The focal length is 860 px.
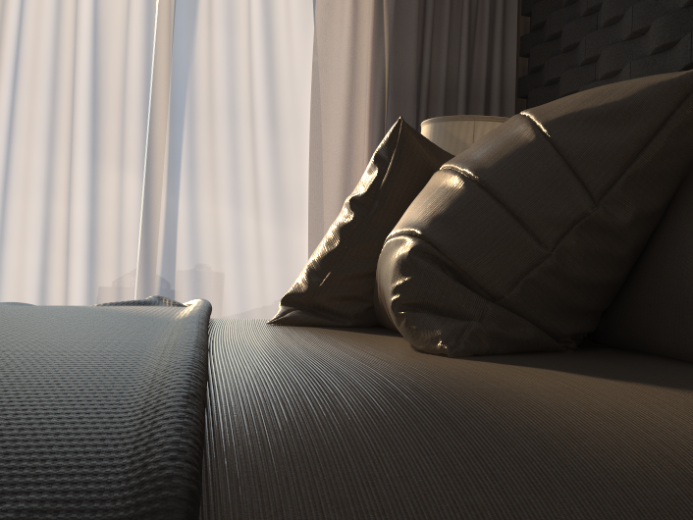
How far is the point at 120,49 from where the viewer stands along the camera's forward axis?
359cm

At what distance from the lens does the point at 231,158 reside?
12.4 ft

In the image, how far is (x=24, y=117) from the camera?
11.5 feet

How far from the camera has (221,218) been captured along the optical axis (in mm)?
3768

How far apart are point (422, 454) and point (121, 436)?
7.6 inches

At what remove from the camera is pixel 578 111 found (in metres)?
1.14

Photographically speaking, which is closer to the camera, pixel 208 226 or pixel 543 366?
pixel 543 366

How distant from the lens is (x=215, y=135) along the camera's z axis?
12.3ft

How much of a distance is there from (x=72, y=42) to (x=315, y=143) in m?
1.02

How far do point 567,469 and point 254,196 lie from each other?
10.7ft

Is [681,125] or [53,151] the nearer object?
[681,125]

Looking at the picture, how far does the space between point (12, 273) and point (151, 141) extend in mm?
712

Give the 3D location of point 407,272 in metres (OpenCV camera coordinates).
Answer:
(0.08, 0.02, 1.15)

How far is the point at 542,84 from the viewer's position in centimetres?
375

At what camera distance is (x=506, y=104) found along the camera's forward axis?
4080 millimetres

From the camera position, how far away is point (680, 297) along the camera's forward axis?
3.44 feet

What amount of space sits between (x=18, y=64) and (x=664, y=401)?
3.28m

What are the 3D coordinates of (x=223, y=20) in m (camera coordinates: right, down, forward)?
(-0.52, -1.02, 3.78)

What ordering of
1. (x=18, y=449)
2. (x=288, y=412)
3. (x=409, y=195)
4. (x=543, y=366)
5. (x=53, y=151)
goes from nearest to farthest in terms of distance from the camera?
(x=18, y=449), (x=288, y=412), (x=543, y=366), (x=409, y=195), (x=53, y=151)

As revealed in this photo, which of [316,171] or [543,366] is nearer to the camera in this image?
[543,366]

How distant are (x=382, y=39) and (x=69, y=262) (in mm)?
1601

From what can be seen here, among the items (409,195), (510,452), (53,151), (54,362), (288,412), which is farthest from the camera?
(53,151)

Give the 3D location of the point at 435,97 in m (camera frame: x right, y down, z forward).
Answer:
(0.41, -0.76, 4.00)
